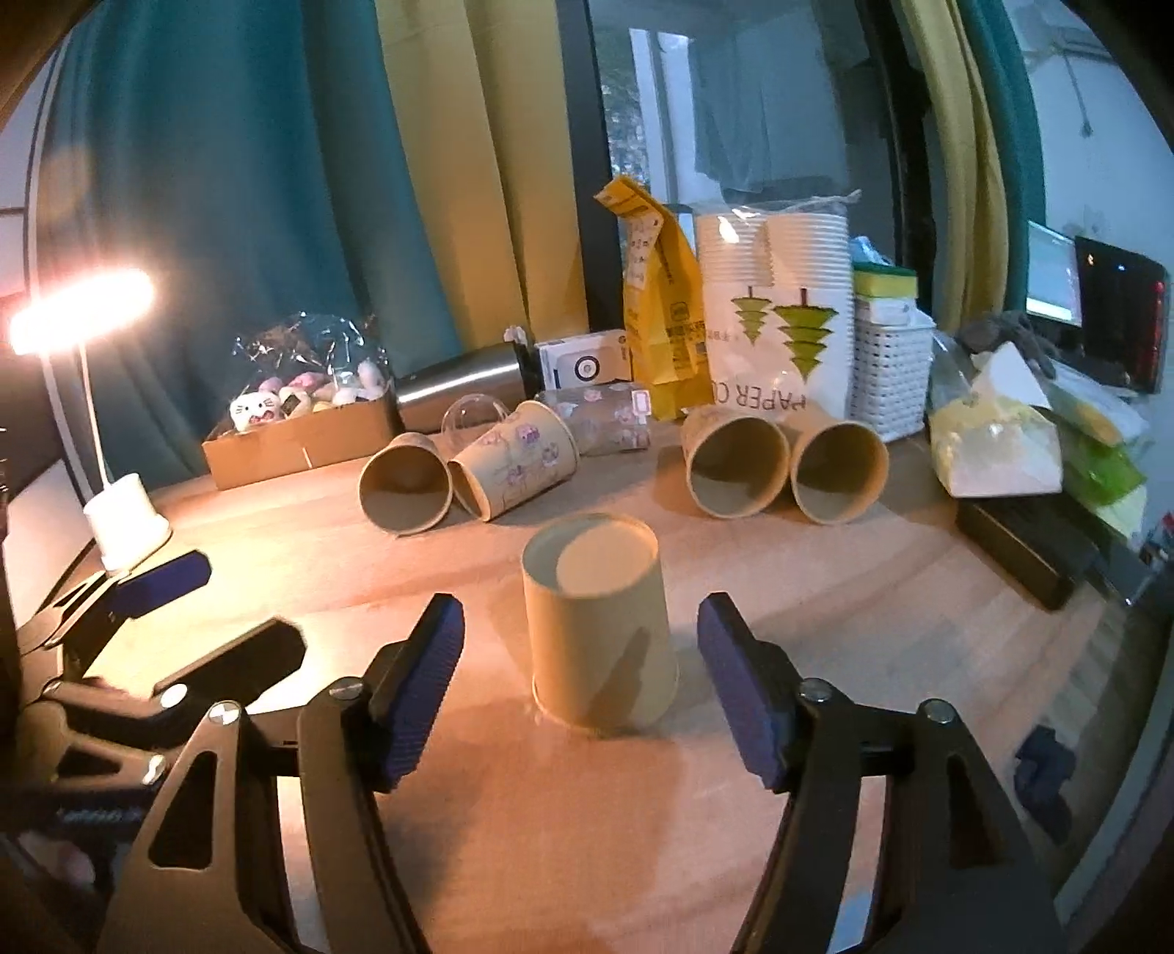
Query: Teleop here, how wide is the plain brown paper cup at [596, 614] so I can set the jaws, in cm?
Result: 5.3
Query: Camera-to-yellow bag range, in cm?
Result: 42.3
